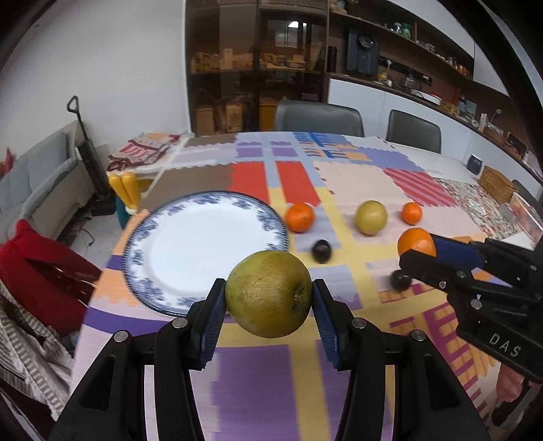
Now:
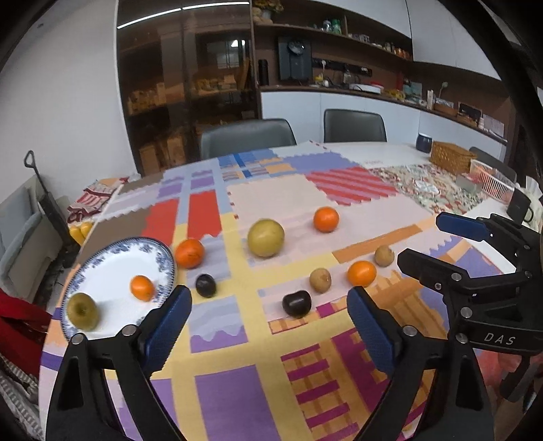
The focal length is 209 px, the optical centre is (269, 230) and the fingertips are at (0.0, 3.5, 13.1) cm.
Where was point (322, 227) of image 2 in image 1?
[408, 220]
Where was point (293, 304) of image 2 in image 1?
[401, 279]
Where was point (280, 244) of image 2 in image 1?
[382, 225]
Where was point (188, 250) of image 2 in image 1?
[303, 213]
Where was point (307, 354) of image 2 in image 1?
[407, 324]
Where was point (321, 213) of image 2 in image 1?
[410, 207]
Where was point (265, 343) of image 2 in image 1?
[377, 310]
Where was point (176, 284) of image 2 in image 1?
[290, 245]
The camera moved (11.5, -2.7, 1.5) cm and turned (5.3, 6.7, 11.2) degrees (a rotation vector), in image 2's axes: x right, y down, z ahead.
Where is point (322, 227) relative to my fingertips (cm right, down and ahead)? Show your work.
Same point in image 1: (408, 220)
Lens distortion: too large to triangulate
Depth by eye: about 30.4 cm
Right of the camera: about 8.0 cm
Down from the camera: about -0.5 cm
Offset = (right, down, depth) - fingertips = (8.0, -0.5, 30.4) - (0.0, 3.5, 13.1) = (8.0, -4.0, 17.3) cm
Between the fingers? no
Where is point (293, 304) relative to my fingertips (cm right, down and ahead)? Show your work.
Same point in image 1: (401, 279)
Lens distortion: too large to triangulate
Depth by eye: about 19.6 cm
Right of the camera: about 2.4 cm
Down from the camera: about 7.3 cm
Offset = (right, down, depth) - fingertips = (2.4, 7.3, 19.6) - (0.0, 3.5, 13.1) = (2.4, 3.8, 6.5) cm
Between the fingers? no
